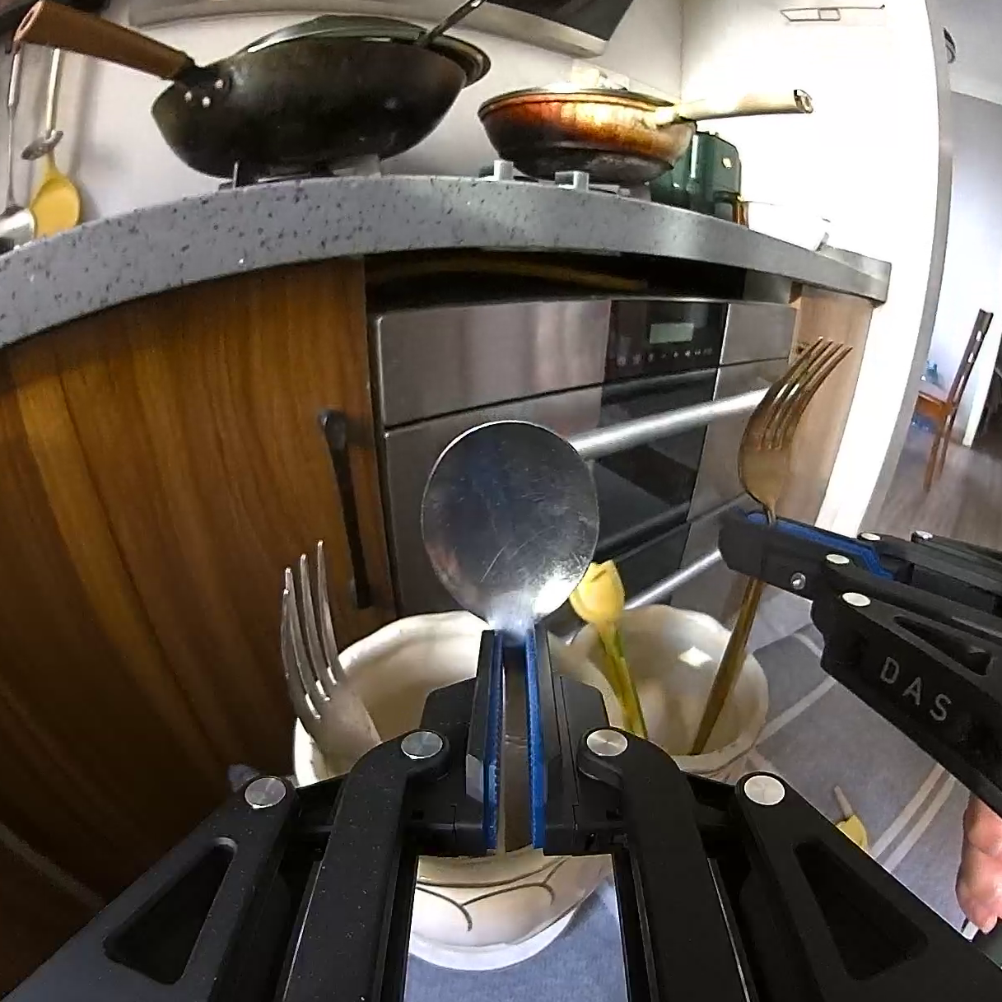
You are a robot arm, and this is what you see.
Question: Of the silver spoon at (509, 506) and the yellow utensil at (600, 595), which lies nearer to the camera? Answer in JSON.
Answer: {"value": "silver spoon"}

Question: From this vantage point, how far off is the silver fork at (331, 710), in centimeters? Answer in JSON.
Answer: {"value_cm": 12.1}

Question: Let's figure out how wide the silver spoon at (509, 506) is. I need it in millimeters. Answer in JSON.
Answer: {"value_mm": 43}

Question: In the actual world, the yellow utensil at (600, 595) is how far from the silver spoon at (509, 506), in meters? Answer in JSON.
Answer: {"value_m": 0.089}

